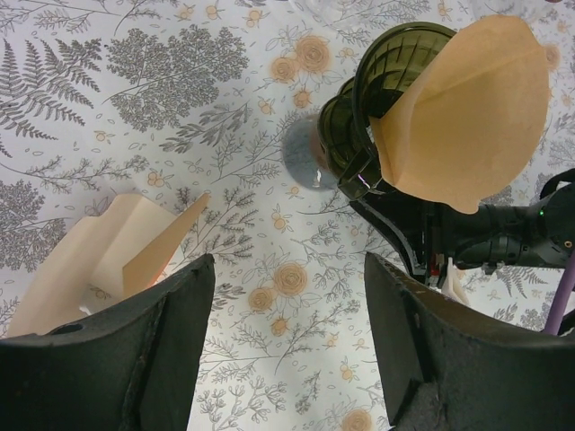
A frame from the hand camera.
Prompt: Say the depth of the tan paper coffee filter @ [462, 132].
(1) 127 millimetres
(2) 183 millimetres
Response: (2)

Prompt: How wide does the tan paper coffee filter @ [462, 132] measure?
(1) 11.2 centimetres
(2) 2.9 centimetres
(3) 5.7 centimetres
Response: (1)

